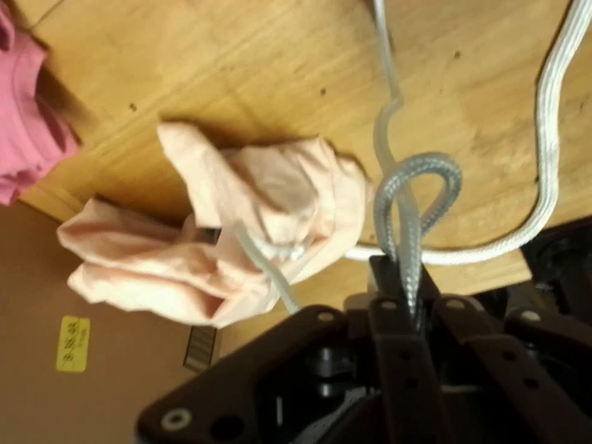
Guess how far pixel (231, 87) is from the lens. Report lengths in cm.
About 32.9 centimeters
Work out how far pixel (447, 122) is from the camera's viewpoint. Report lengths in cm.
About 33.7 centimeters
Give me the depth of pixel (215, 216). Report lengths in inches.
About 14.0 inches
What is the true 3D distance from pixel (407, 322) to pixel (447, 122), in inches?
About 10.0 inches
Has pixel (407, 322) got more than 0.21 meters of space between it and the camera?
No
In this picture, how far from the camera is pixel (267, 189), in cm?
About 31.8 centimeters
